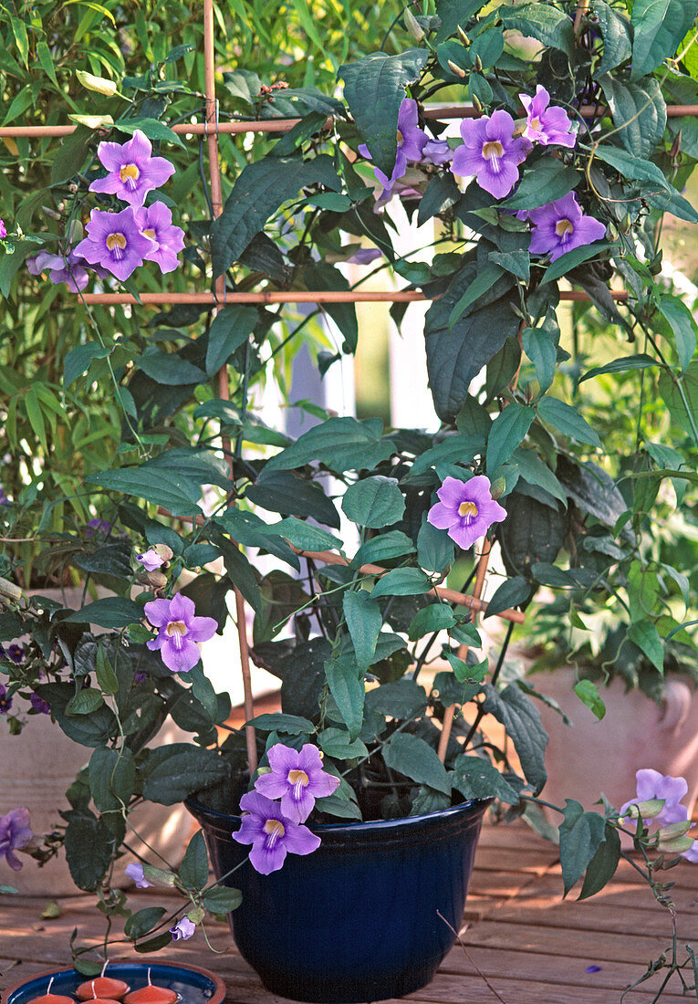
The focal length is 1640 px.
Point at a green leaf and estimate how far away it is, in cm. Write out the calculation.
Location: (462, 343)
Edges: (438, 413), (506, 277)
Apparent span = sqrt((506 - 438)^2 + (413 - 277)^2) = 152 px
Actual span ≈ 17.3 cm
Distance from the camera = focal length * actual span / apparent span = 1640 * 17.3 / 152 = 186.7 cm
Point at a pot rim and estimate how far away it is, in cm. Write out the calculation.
Location: (359, 822)
Edges: (192, 813), (491, 801)
Apparent span = sqrt((491 - 192)^2 + (813 - 801)^2) = 299 px
Actual span ≈ 34.7 cm
Distance from the camera = focal length * actual span / apparent span = 1640 * 34.7 / 299 = 190.3 cm
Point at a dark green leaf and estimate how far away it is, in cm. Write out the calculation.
Location: (380, 99)
Edges: (376, 164), (385, 52)
Apparent span = sqrt((385 - 376)^2 + (164 - 52)^2) = 112 px
Actual span ≈ 12.0 cm
Distance from the camera = focal length * actual span / apparent span = 1640 * 12.0 / 112 = 175.7 cm
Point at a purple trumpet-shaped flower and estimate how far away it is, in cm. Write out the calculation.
Location: (405, 146)
Edges: (380, 199), (416, 101)
Apparent span = sqrt((416 - 380)^2 + (199 - 101)^2) = 104 px
Actual span ≈ 11.7 cm
Distance from the camera = focal length * actual span / apparent span = 1640 * 11.7 / 104 = 184.5 cm
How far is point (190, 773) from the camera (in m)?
2.00
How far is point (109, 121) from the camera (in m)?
1.86
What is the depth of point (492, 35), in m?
1.75
